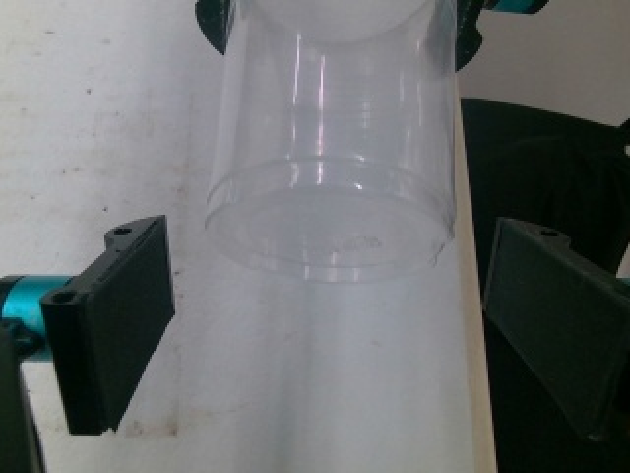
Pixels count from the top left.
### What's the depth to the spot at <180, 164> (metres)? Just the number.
0.223

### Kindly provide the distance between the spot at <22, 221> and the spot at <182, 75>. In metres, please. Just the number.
0.114

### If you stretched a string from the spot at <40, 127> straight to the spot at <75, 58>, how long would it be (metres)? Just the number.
0.045

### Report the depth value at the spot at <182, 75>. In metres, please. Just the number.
0.235

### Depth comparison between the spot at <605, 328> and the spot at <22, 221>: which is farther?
spot at <22, 221>

